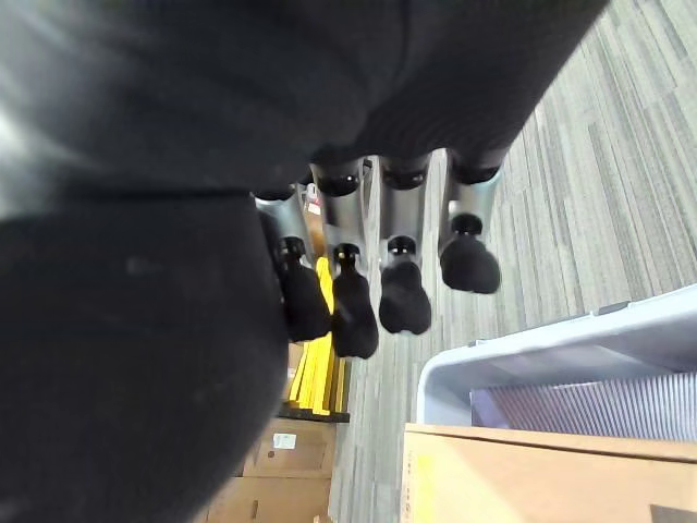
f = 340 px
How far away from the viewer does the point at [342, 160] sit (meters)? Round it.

about 0.09 m

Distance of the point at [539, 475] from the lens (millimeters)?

about 266 mm

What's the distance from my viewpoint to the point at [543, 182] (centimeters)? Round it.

about 96 cm

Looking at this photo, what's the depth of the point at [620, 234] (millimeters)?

about 753 mm

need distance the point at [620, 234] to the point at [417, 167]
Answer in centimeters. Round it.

about 90 cm

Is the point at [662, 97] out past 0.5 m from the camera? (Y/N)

Y

